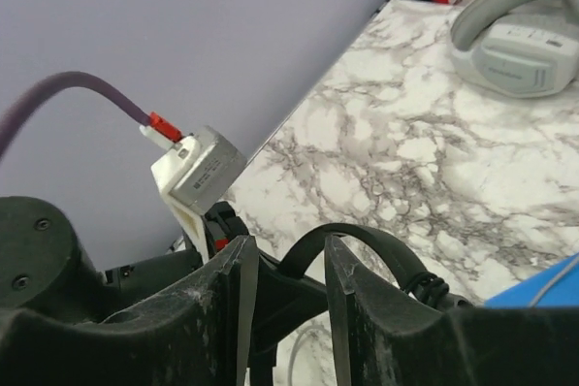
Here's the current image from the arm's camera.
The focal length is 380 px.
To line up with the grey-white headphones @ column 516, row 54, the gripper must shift right.
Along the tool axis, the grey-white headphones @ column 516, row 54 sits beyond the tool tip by 30.0 cm.
